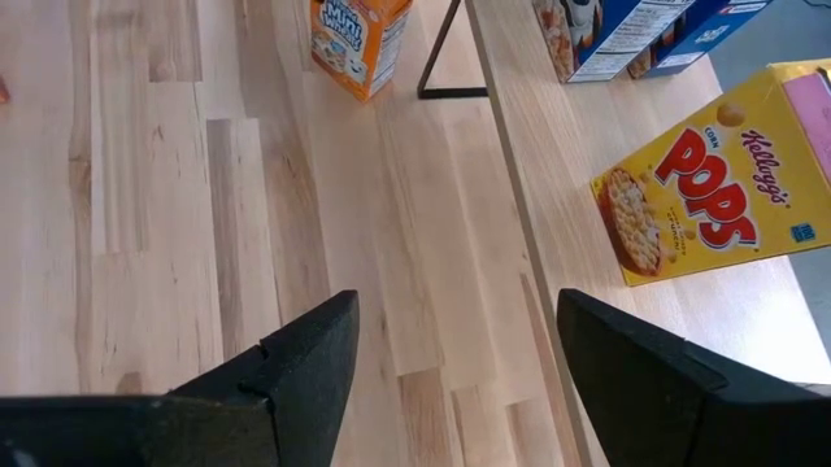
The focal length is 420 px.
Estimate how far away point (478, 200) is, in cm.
42.0
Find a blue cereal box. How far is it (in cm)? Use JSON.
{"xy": [651, 65], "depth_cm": 29.3}
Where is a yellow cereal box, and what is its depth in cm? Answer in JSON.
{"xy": [714, 200], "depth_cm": 19.5}
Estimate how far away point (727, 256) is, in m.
0.194
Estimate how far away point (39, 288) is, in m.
0.309
